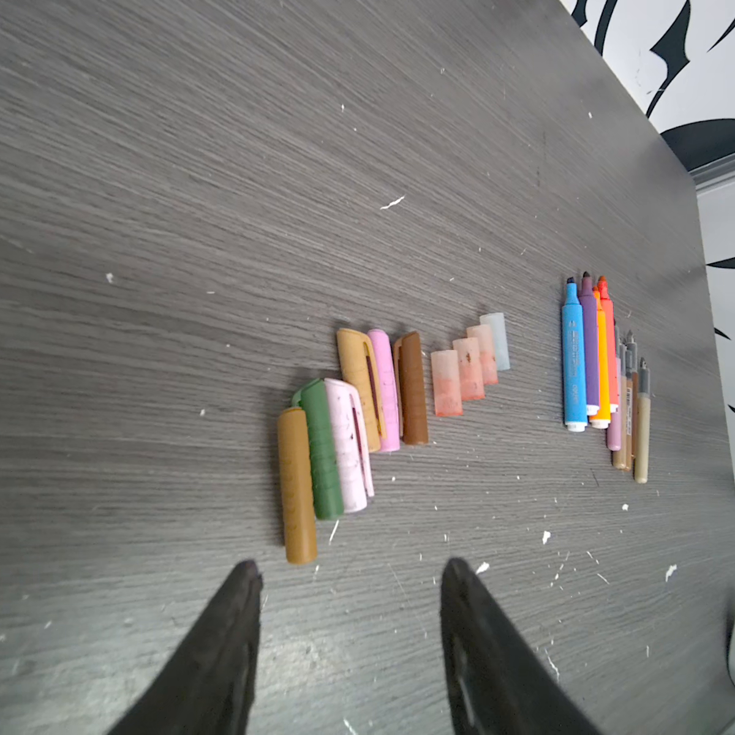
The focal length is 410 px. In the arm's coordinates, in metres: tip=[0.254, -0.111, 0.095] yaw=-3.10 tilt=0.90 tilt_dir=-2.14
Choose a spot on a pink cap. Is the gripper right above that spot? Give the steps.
Pink cap: at (388, 391)
Spot straight below the gripper: (215, 532)
Offset right in the picture ≈ 0.079 m
Offset up in the picture ≈ 0.058 m
Picture right, in the arm's axes = (cos(yaw), sin(yaw)) = (cos(-3.10), sin(-3.10)) = (-0.999, -0.042)
Picture up, in the arm's axes = (-sin(yaw), cos(yaw)) = (0.042, -0.999)
Move = offset right · picture right + offset up · picture up = 0.079 · (-0.999, -0.042) + 0.058 · (0.042, -0.999) = (-0.076, -0.061) m
Goal = tip + move = (0.254, -0.111) + (-0.076, -0.061) = (0.178, -0.172) m
Distance to move = √((-0.076)² + (-0.061)²) = 0.097 m
Lined up (within 0.02 m)? 0.097 ≥ 0.02, so no
